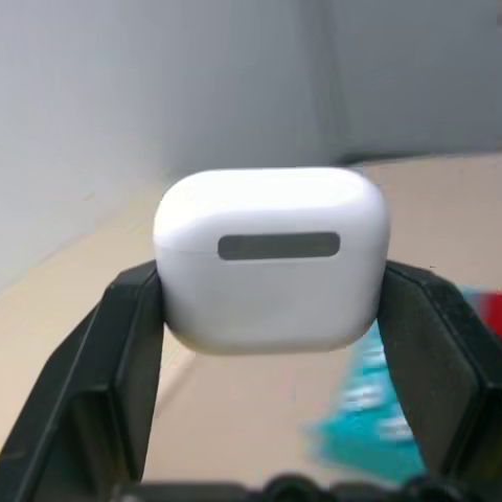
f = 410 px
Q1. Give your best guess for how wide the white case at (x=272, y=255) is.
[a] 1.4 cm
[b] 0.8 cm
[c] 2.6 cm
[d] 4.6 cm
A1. [d]

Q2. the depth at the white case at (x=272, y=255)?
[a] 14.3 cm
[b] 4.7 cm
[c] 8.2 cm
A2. [c]

